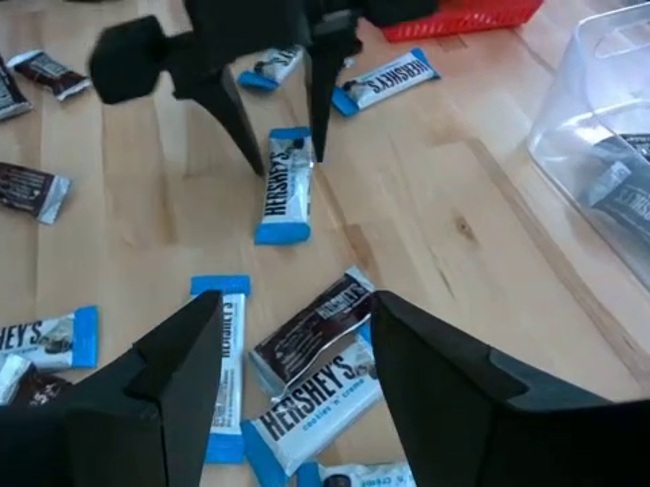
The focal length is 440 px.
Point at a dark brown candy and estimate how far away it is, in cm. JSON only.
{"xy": [29, 190], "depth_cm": 28.5}
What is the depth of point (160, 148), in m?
0.315
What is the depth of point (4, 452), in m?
0.035
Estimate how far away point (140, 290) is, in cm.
25.4
